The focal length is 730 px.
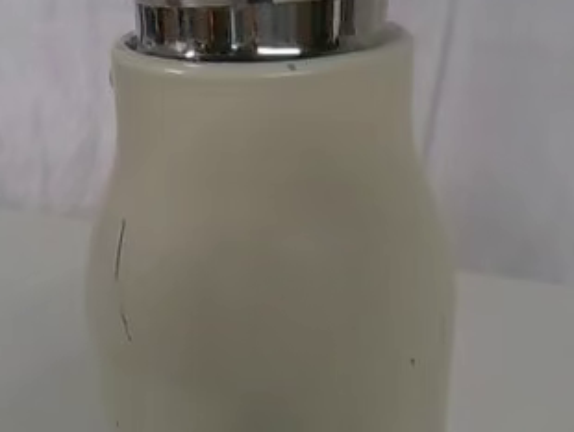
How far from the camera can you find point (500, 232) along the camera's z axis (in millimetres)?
502

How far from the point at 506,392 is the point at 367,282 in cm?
27.1

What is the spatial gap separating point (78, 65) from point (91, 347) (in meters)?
0.260

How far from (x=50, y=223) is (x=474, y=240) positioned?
313 mm

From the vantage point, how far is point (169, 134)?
0.106 m

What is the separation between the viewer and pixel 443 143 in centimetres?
49.2

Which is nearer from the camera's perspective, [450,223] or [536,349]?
[536,349]

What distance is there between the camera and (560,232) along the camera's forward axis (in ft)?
1.606

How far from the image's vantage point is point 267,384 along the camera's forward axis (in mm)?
113

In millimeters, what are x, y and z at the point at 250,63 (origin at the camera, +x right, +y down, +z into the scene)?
(-5, -21, 103)

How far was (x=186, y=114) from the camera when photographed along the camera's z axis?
0.341 feet

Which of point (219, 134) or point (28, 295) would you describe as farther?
point (28, 295)

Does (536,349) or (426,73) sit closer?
(536,349)

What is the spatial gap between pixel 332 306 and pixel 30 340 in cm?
33.5

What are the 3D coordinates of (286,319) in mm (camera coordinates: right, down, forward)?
(0, 16, 110)

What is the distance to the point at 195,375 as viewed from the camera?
0.114 m

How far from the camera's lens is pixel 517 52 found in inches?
17.92

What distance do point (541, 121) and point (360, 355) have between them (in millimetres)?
389

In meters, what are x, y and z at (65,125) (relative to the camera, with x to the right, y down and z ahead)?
(-0.182, -0.074, 0.591)

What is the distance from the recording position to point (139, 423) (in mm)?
121

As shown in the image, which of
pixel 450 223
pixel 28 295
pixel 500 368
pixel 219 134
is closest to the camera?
pixel 219 134

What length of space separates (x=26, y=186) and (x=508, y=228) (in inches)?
15.80

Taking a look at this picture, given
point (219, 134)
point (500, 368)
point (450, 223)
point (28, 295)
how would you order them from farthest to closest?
1. point (450, 223)
2. point (28, 295)
3. point (500, 368)
4. point (219, 134)
